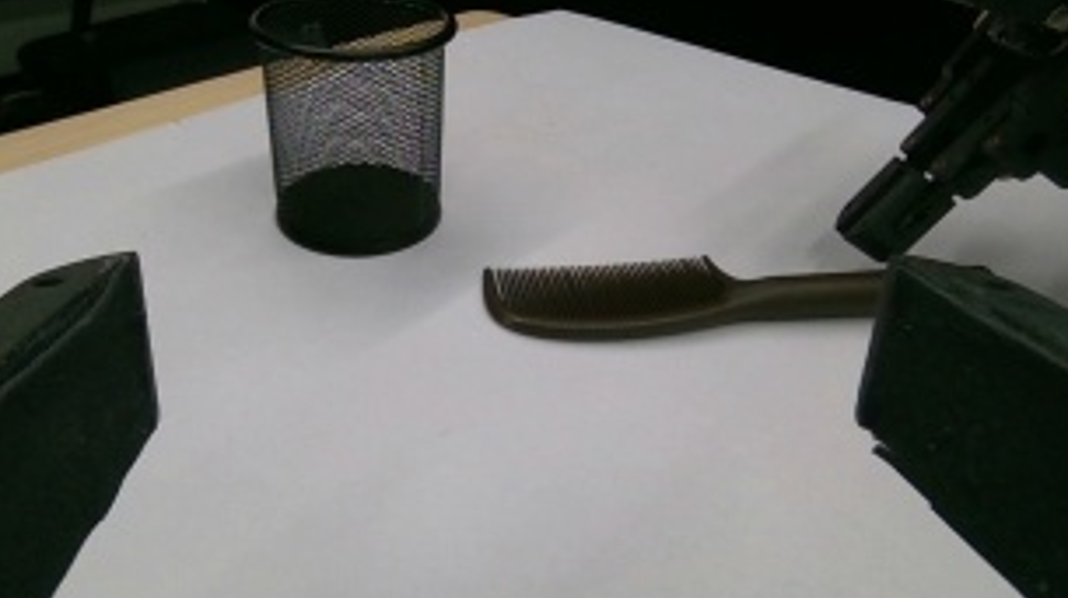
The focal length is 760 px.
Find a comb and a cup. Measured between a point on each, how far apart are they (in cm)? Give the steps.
Comb: at (656, 295), depth ≈ 32.7 cm
Cup: at (372, 208), depth ≈ 34.3 cm
Offset in the image plane ≈ 13.0 cm
Depth offset = 34.3 - 32.7 = 1.6 cm
Straight-line distance = sqrt(offset in the image plane^2 + depth offset^2) = sqrt(13.0^2 + 1.6^2) = 13.1 cm
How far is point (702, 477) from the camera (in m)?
0.254
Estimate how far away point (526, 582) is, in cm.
22.0
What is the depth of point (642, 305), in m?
0.320
